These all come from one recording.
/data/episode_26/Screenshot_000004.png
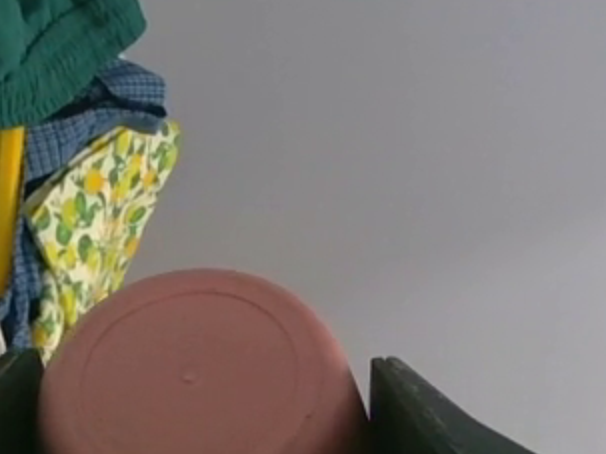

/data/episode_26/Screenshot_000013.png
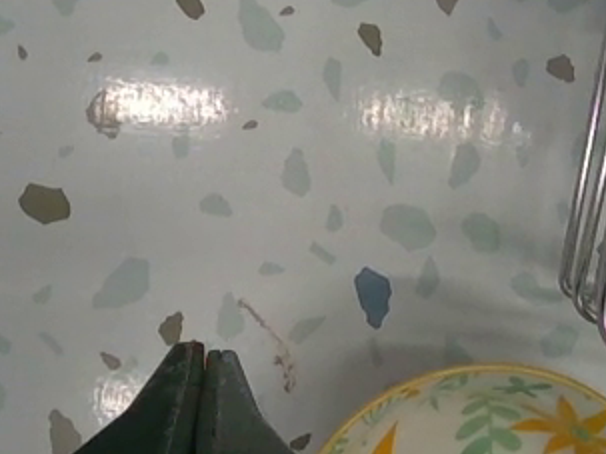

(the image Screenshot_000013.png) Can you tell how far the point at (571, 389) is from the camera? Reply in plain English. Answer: Somewhere near 9.2 inches.
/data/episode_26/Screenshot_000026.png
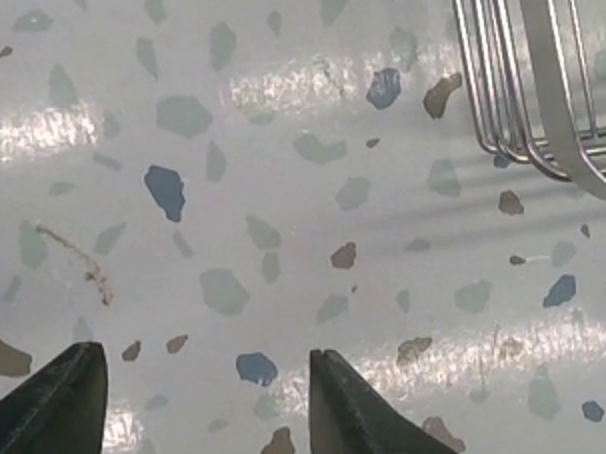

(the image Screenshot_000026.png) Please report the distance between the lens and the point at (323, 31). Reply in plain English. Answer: Roughly 11.4 inches from the viewpoint.
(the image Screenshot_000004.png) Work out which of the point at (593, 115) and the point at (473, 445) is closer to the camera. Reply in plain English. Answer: Pretty sure it's the point at (473, 445).
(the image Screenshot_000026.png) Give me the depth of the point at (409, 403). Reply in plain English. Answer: I'd estimate 11.8 inches.
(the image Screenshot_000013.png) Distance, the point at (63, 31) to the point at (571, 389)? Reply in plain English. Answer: Estimated: 8.1 inches.
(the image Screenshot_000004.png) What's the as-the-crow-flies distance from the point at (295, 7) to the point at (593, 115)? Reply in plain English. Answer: Roughly 13.2 inches.
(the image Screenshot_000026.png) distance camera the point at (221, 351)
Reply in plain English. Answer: Estimated at 11.4 inches.
